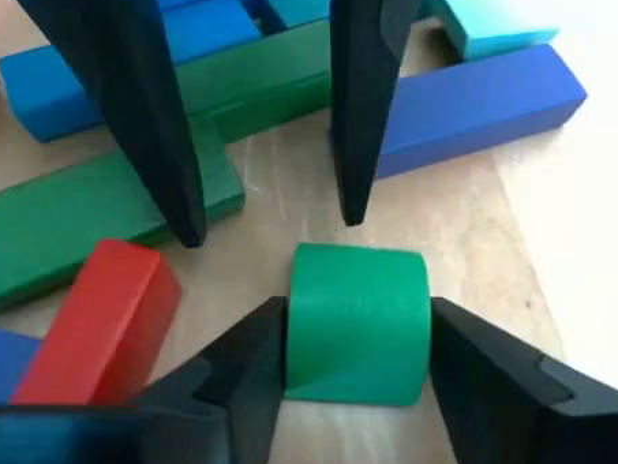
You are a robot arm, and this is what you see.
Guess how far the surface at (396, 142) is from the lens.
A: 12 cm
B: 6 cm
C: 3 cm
A
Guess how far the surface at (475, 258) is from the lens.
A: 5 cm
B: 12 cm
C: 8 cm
B
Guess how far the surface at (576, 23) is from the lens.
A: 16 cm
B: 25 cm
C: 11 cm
A
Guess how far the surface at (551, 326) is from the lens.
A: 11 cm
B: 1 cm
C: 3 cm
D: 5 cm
A
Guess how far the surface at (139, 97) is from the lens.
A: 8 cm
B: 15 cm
A
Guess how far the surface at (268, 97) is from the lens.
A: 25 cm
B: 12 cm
B
